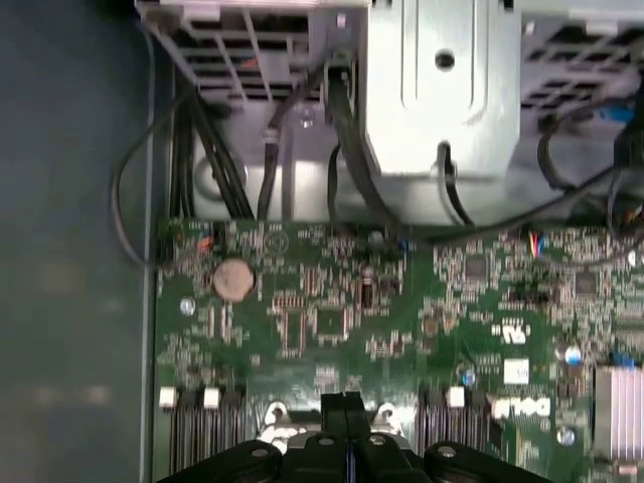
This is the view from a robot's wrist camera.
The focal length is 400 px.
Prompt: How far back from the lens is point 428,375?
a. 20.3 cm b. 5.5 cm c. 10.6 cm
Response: a. 20.3 cm

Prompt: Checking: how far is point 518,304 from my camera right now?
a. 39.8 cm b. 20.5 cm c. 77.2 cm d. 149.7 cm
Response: b. 20.5 cm

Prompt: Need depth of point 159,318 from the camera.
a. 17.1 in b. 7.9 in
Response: b. 7.9 in

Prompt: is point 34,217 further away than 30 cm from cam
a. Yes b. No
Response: b. No

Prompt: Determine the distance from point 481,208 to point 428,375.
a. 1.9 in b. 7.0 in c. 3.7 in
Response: c. 3.7 in

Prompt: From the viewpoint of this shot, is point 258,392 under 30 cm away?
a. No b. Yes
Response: b. Yes

